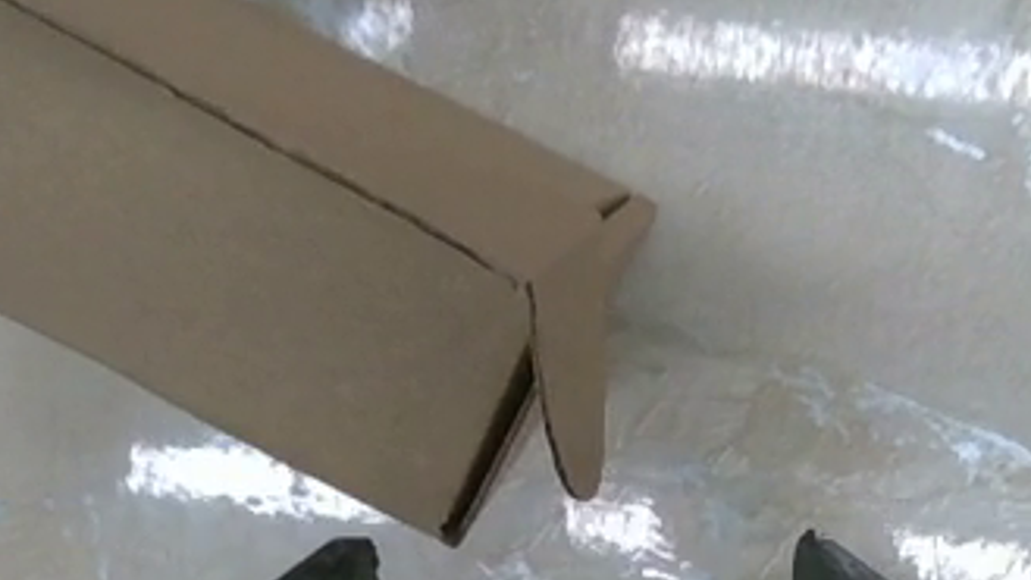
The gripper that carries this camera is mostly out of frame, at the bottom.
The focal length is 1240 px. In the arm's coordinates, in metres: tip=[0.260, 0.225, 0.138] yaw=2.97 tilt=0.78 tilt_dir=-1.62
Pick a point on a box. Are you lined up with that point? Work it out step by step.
Box: pixel (349, 271)
Going straight down, the gripper lands at: (657, 437)
Gap right in the image ~ -0.039 m
Gap up in the image ~ 0.036 m
Image right, in the arm's axes = (cos(yaw), sin(yaw)) = (cos(2.97), sin(2.97)) = (-0.985, 0.171)
Image up, in the arm's axes = (-sin(yaw), cos(yaw)) = (-0.171, -0.985)
Move = gap right * image right + gap up * image up = -0.039 * (-0.985, 0.171) + 0.036 * (-0.171, -0.985) = (0.032, -0.042) m
Goal = tip + move = (0.260, 0.225) + (0.032, -0.042) = (0.292, 0.183) m
Length of the move = sqrt(0.032**2 + (-0.042)**2) = 0.053 m
Lined up (within 0.02 m)? 0.053 >= 0.02, so no
